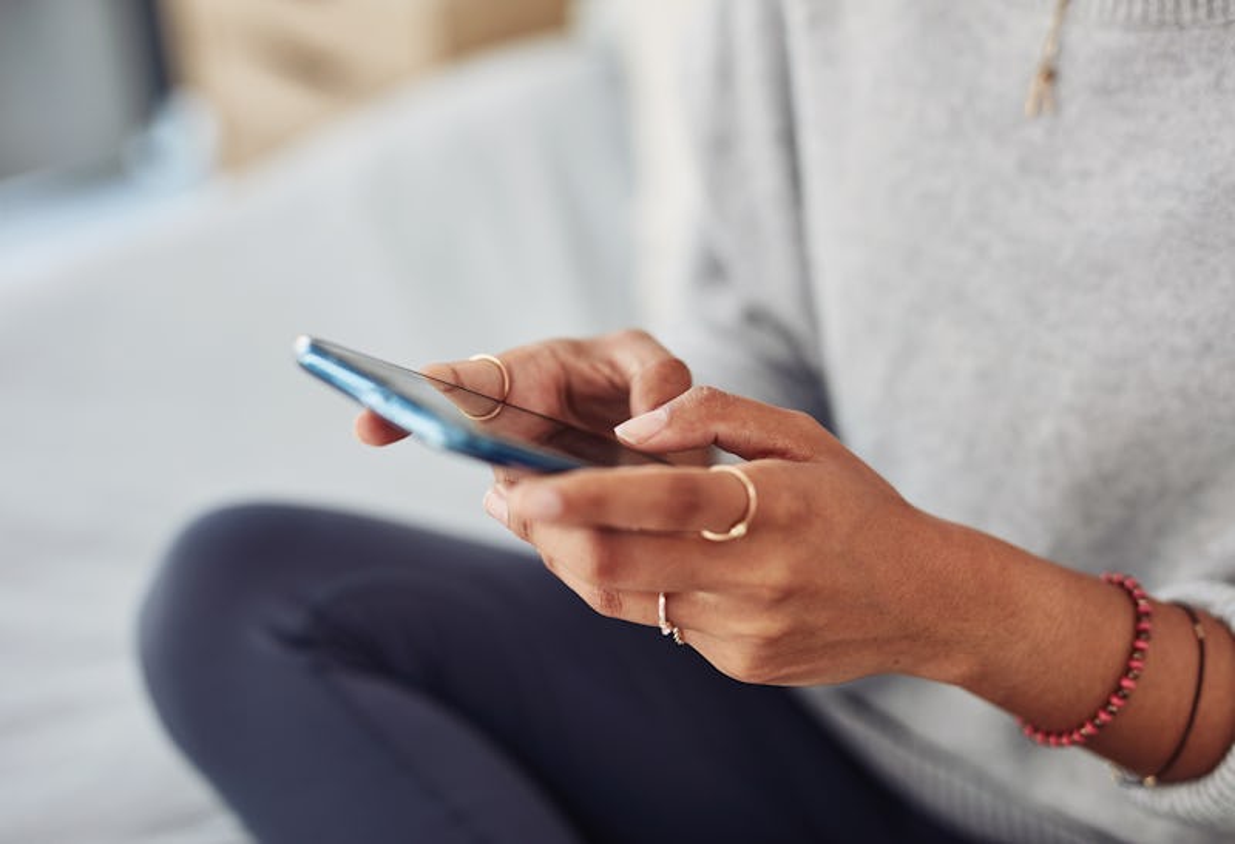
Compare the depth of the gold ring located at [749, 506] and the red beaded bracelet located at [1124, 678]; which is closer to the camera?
The gold ring.

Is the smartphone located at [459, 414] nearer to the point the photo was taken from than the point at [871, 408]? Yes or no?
Yes.

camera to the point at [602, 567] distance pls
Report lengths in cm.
55.1 cm.

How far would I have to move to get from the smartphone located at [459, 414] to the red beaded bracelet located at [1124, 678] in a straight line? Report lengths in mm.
256 mm.

